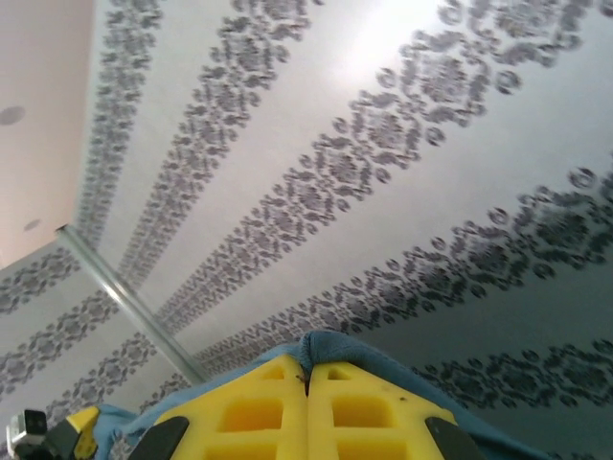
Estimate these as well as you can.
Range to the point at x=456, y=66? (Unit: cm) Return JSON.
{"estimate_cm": 24.6}
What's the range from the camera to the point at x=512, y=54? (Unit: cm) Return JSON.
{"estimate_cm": 22.4}
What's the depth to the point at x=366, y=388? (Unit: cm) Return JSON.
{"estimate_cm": 7.3}
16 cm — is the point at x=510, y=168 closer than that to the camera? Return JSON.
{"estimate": false}
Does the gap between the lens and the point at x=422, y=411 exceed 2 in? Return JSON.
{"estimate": true}
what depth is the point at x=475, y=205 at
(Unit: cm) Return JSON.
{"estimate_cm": 29.1}
